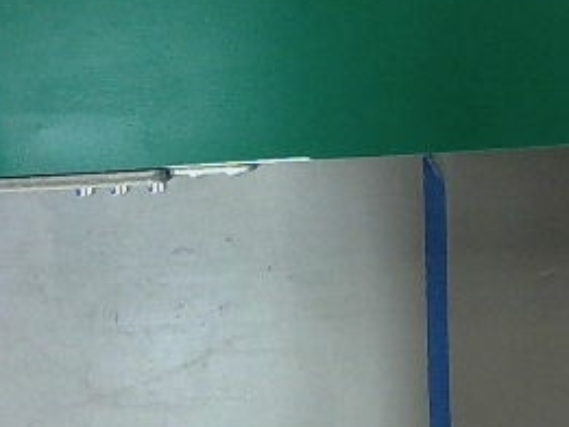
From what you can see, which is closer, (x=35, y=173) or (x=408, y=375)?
(x=35, y=173)

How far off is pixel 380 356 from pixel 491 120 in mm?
144

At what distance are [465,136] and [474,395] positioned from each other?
150 mm

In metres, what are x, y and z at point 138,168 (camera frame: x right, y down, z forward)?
(-0.056, -0.017, 0.399)

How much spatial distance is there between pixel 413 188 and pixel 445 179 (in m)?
0.016

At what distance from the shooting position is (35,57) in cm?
39.5

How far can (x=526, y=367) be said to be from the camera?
47.4 centimetres

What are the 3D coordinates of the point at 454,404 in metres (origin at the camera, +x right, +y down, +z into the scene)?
(0.081, 0.091, 0.479)

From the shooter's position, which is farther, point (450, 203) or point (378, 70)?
point (450, 203)

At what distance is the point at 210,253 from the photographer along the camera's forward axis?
1.561 ft

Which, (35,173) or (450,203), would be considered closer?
(35,173)

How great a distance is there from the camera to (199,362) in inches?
19.11

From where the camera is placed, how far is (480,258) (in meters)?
0.466

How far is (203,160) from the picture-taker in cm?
39.6

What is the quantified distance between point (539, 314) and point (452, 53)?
150 millimetres

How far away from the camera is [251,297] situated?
0.478m

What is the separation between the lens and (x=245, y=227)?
1.550 feet

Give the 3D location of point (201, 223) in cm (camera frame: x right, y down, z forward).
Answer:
(-3.8, 0.5, 47.4)

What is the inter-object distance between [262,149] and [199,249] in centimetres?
9.8

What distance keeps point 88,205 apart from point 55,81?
0.305ft

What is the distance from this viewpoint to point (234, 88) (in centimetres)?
39.1
